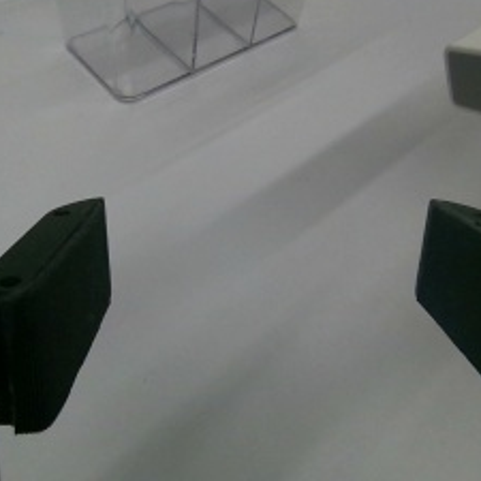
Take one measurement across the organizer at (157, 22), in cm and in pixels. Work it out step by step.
True span: about 12.3 cm
Edges: (65, 34), (283, 34)
Apparent span = 283 - 65 = 218 px
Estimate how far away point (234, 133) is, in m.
0.227
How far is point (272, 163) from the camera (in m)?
0.219
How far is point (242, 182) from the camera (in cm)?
21.0
